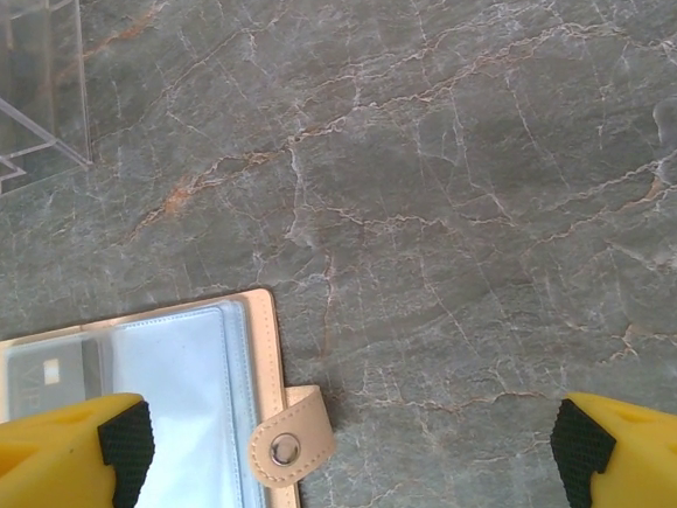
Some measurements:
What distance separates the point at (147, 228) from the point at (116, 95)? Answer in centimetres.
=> about 8 centimetres
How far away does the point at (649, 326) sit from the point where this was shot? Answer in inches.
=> about 6 inches
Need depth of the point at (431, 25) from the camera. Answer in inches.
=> about 7 inches
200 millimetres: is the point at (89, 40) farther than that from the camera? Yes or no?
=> yes
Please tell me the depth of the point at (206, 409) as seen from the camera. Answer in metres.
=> about 0.19 metres
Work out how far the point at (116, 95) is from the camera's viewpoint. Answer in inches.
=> about 9 inches
